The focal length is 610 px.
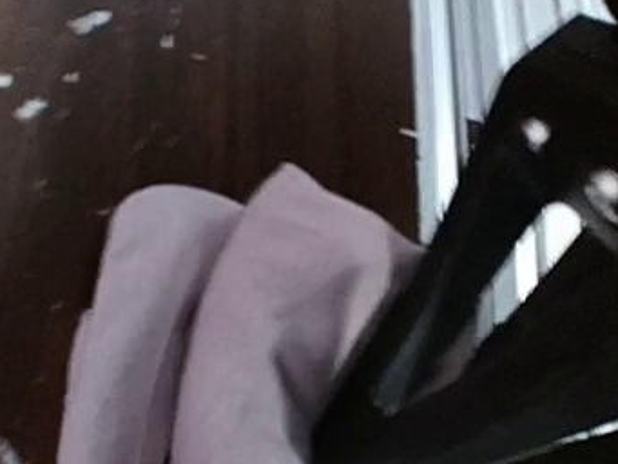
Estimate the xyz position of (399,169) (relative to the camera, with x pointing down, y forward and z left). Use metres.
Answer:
(-0.016, 0.154, -0.023)

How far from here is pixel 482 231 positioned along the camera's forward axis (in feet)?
0.306

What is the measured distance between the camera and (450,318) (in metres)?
0.094

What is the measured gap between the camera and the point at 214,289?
0.097 metres

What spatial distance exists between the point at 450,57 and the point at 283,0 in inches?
3.34

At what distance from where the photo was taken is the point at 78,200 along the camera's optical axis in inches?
4.13

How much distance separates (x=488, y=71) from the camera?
19.9 centimetres

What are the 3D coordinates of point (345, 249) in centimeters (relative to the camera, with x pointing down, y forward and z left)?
(0.3, 10.0, -0.6)

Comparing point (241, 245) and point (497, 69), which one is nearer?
point (241, 245)

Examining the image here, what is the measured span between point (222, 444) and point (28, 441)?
1.37 inches

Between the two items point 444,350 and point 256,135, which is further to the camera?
point 256,135

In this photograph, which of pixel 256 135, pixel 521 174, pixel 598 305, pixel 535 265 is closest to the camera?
pixel 598 305

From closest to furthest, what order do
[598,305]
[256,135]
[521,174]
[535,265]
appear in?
1. [598,305]
2. [521,174]
3. [256,135]
4. [535,265]

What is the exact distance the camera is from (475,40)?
204mm

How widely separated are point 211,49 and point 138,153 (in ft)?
0.099

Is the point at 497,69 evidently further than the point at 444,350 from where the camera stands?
Yes

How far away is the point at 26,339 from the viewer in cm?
9.4

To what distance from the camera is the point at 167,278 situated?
9.8 cm

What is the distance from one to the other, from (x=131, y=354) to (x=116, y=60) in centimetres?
5.8

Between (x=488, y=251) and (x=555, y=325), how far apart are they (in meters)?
0.032

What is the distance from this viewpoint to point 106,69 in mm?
113

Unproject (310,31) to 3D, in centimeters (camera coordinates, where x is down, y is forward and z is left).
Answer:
(-4.9, 14.6, 0.0)

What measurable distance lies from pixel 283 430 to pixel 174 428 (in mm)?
18
